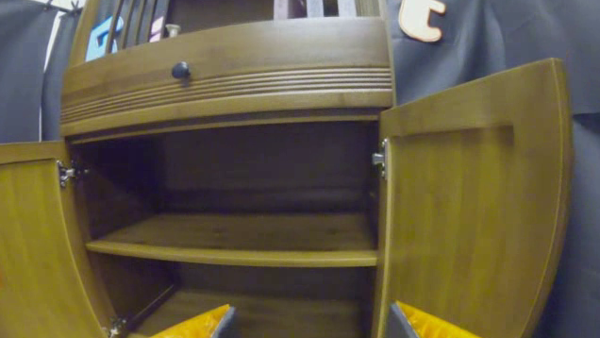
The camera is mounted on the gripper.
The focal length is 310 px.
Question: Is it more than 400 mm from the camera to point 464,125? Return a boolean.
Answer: false

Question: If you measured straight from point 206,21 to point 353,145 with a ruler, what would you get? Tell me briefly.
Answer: Estimated: 602 mm.

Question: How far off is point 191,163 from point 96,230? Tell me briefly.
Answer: My estimate is 331 mm.

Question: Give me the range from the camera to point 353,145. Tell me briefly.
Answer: 736 mm.

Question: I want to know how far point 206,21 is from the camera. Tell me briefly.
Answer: Depth: 772 mm.

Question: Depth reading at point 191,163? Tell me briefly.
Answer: Looks like 771 mm.

